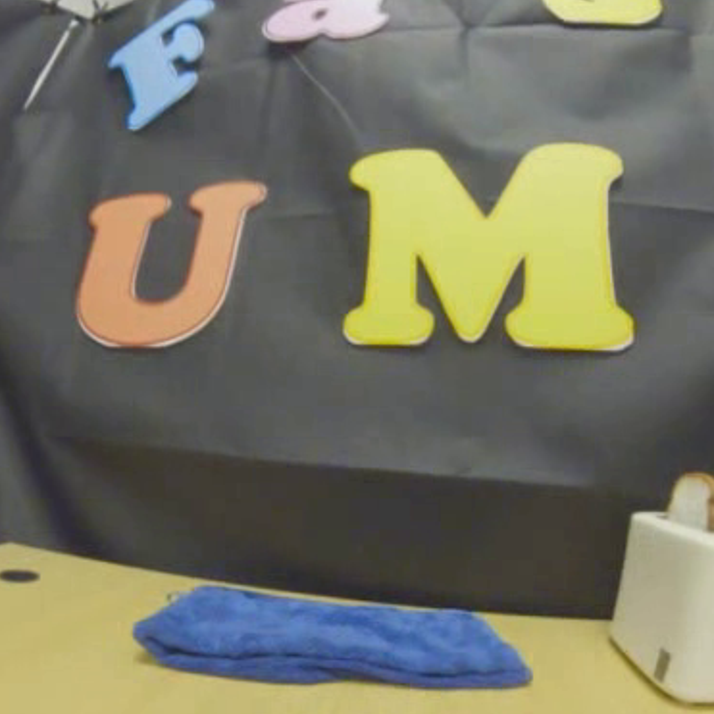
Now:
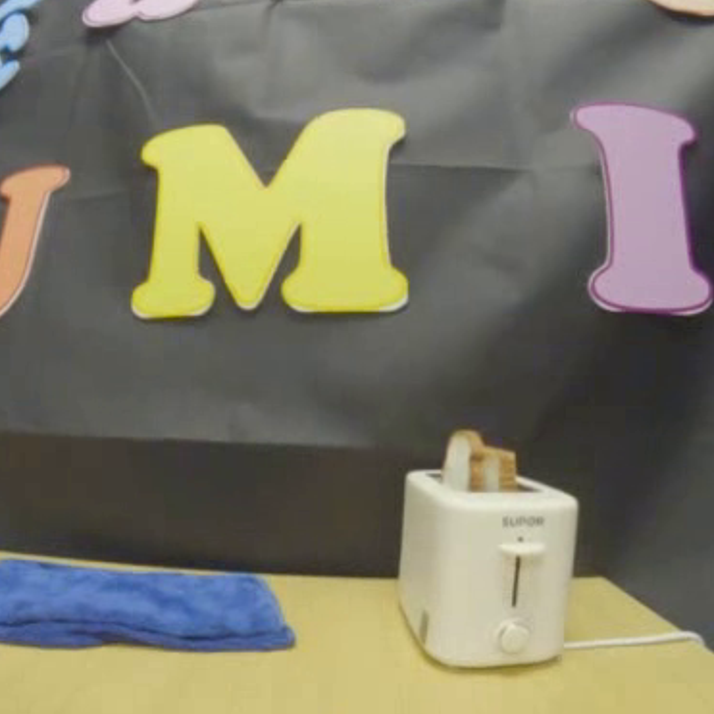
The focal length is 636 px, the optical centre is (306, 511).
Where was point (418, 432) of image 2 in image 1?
[640, 472]
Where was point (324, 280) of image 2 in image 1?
[549, 315]
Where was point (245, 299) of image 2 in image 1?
[467, 330]
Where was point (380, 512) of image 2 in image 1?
[595, 552]
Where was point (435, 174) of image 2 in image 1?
[651, 214]
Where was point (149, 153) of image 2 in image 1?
[358, 174]
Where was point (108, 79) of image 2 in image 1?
[301, 97]
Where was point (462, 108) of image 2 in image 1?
[669, 149]
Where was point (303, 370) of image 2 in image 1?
[524, 405]
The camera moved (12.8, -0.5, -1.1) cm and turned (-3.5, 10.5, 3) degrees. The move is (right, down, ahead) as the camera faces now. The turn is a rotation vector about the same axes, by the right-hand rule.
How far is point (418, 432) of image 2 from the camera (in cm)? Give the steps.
Match in image 1: (640, 472)
Lens distortion: too large to triangulate
Estimated depth ≈ 75.6 cm
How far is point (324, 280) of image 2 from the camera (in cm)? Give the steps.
Match in image 1: (549, 315)
Lens distortion: too large to triangulate
Estimated depth ≈ 74.4 cm
